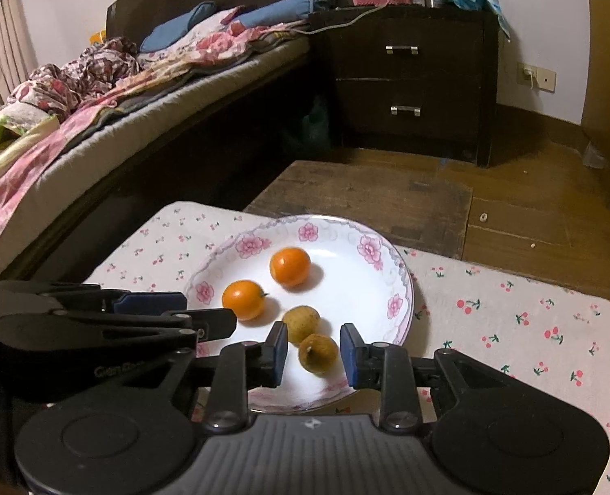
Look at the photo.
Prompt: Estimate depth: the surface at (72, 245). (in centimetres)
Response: 33.5 centimetres

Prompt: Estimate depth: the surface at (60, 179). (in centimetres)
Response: 30.3 centimetres

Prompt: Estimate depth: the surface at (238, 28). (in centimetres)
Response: 61.0 centimetres

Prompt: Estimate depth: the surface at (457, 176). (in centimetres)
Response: 80.5 centimetres

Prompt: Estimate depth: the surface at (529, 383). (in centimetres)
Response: 15.5 centimetres

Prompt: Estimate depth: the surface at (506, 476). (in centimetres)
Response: 3.2 centimetres

